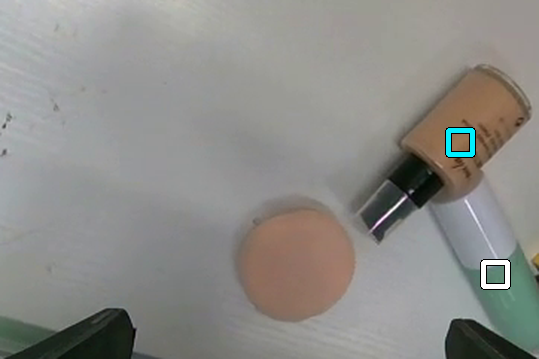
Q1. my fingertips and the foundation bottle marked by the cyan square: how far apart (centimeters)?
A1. approximately 15.3 centimetres

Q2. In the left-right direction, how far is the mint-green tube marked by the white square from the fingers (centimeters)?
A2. 10.2 centimetres right

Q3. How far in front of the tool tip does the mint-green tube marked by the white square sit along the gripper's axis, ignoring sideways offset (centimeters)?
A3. approximately 10.6 centimetres

